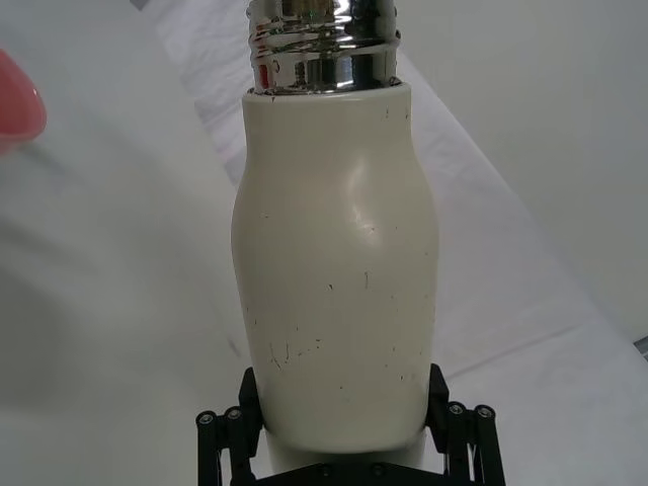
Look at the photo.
Question: How much distance separates the camera from the thermos located at (334, 274) in cm? Round it. Just the number.
Answer: 11

Question: What's the camera's distance to the surface at (363, 135) in cm? Round it. Just the number.
Answer: 10

Question: Depth ordering question: the surface at (563, 146) in front of the surface at (173, 325) relative to the camera? Yes or no?
Answer: No

Question: distance from camera to the surface at (161, 87) in cm? Round it. Just the number.
Answer: 55

Question: depth of the surface at (54, 359)
Give it in cm. Round it. Just the number.
Answer: 20

Question: What depth would a depth sensor at the camera report for the surface at (163, 323) in cm? Round it. Just the number.
Answer: 28

